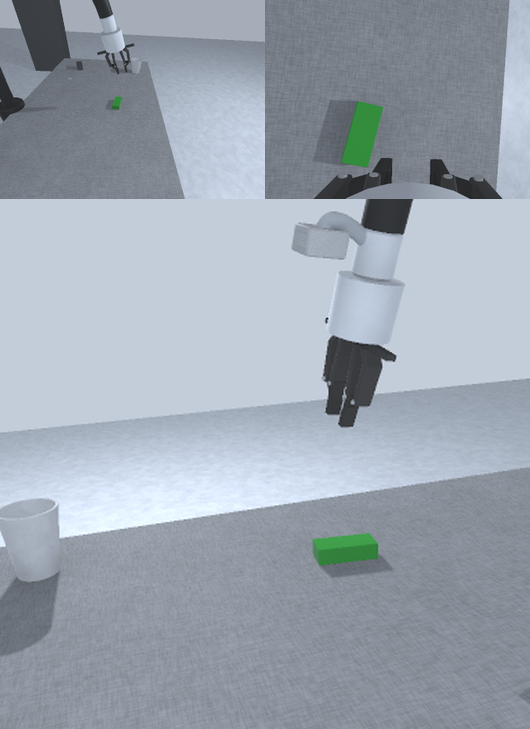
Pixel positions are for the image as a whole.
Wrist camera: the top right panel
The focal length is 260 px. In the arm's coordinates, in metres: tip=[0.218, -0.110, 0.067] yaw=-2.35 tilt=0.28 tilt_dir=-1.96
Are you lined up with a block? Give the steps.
Block: at (362, 134)
Where the gripper would land: (378, 135)
Offset right in the image ≈ -0.020 m
Offset up in the image ≈ 0.004 m
Image right, in the arm's axes = (cos(yaw), sin(yaw)) = (cos(-2.35), sin(-2.35)) = (-0.703, -0.711)
Image up, in the arm's axes = (-sin(yaw), cos(yaw)) = (0.711, -0.703)
Move = offset right × image right + offset up × image up = -0.020 × (-0.703, -0.711) + 0.004 × (0.711, -0.703) = (0.017, 0.011) m
Target = tip + move = (0.218, -0.110) + (0.017, 0.011) = (0.235, -0.099) m
Length of the move = √(0.017² + 0.011²) = 0.02025 m
Lined up (within 0.02 m)? 0.02025 ≥ 0.02, so no
